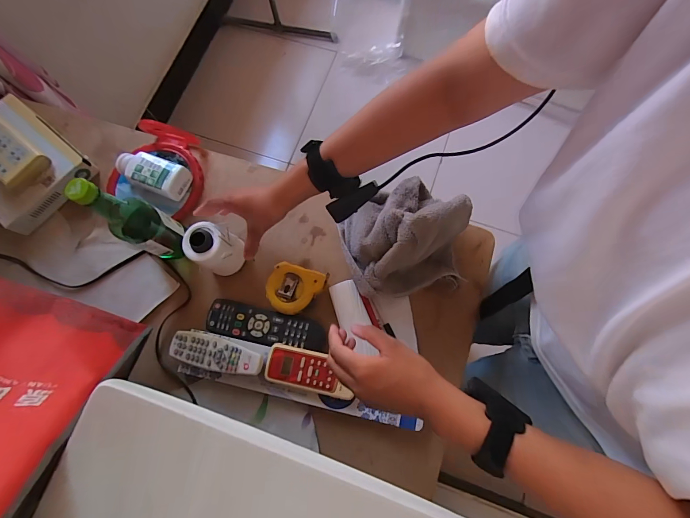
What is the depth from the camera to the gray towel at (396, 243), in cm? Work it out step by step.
Edge pixels: (337, 225), (468, 224)
Actual size across the view ≈ 19.6 cm
Size in pixels = √((468 - 337)² + (225 - 224)²) = 131 px
Focal length ≈ 340 px
Depth = focal length × actual size / size in pixels = 340 × 19.6 / 131 = 50.9 cm
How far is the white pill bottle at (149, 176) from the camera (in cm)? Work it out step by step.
Edge pixels: (117, 157), (189, 189)
Actual size across the view ≈ 13.6 cm
Size in pixels = √((189 - 117)² + (189 - 157)²) = 79 px
Depth = focal length × actual size / size in pixels = 340 × 13.6 / 79 = 58.5 cm
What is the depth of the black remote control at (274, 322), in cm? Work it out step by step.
Edge pixels: (207, 314), (326, 341)
Actual size across the view ≈ 19.0 cm
Size in pixels = √((326 - 207)² + (341 - 314)²) = 122 px
Depth = focal length × actual size / size in pixels = 340 × 19.0 / 122 = 53.0 cm
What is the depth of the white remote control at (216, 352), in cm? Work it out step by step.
Edge pixels: (171, 341), (262, 367)
Actual size across the view ≈ 13.9 cm
Size in pixels = √((262 - 171)² + (367 - 341)²) = 95 px
Depth = focal length × actual size / size in pixels = 340 × 13.9 / 95 = 49.7 cm
